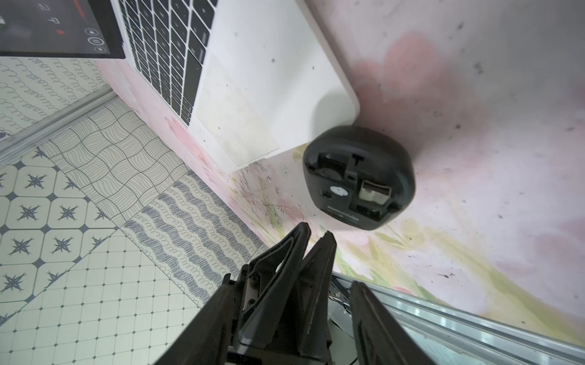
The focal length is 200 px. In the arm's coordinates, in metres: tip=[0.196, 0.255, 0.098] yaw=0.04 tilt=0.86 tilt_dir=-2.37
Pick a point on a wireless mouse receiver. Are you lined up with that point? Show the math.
Wireless mouse receiver: pixel (375, 191)
Going straight down, the gripper lands at: (355, 207)
Error right in the picture ≈ 0.005 m
Error up in the picture ≈ 0.023 m
Picture right, in the arm's axes = (cos(yaw), sin(yaw)) = (cos(0.04), sin(0.04)) = (0.999, 0.040)
Picture up, in the arm's axes = (-sin(yaw), cos(yaw)) = (-0.040, 0.999)
Move = error right × picture right + error up × picture up = 0.005 × (0.999, 0.040) + 0.023 × (-0.040, 0.999) = (0.004, 0.023) m
Goal = tip + move = (0.196, 0.255) + (0.004, 0.023) = (0.200, 0.278) m
Length of the move = √(0.004² + 0.023²) = 0.023 m
Lined up (within 0.02 m)? 0.023 ≥ 0.02, so no
